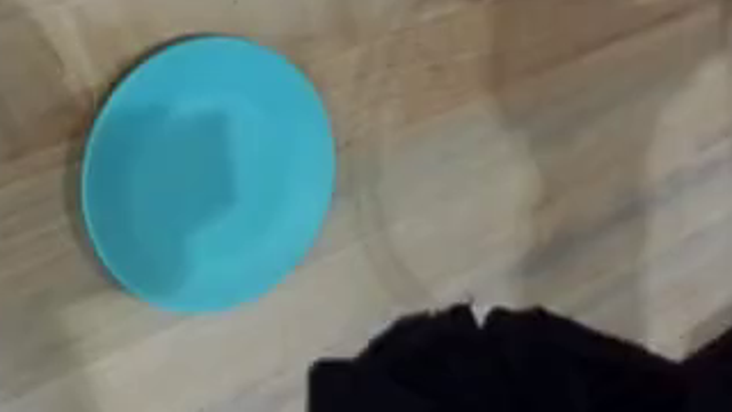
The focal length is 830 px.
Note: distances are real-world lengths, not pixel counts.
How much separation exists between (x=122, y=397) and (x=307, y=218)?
112 millimetres

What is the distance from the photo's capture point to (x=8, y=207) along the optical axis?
0.981 feet

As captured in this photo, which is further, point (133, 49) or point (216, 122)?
point (216, 122)

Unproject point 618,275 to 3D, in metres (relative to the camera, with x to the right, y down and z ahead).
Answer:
(0.157, 0.044, 0.535)

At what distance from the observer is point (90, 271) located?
0.32 m

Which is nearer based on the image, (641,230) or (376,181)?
(376,181)

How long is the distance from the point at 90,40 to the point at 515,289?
278mm

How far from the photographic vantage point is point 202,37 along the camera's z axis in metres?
0.33

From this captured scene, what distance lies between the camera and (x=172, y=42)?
1.066ft

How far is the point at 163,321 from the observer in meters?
0.35

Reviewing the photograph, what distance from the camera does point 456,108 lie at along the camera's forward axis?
421 mm

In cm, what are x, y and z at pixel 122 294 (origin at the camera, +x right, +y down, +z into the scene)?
(-10.0, 3.6, 33.4)

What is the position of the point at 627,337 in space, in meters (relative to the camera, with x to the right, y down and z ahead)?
(0.169, 0.086, 0.556)

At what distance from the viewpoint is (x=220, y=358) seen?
371 mm

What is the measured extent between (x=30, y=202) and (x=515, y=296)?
28.1cm

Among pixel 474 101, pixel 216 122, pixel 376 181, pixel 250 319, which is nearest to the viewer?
pixel 216 122

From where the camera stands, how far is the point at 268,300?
14.93 inches

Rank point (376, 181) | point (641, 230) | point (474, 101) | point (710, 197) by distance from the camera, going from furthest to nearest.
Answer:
point (710, 197)
point (641, 230)
point (474, 101)
point (376, 181)

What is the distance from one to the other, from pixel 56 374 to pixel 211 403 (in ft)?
0.25

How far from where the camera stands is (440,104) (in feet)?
1.36

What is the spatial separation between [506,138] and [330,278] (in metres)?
0.12

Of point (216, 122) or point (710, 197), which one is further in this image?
point (710, 197)

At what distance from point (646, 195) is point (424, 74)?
19.9 cm
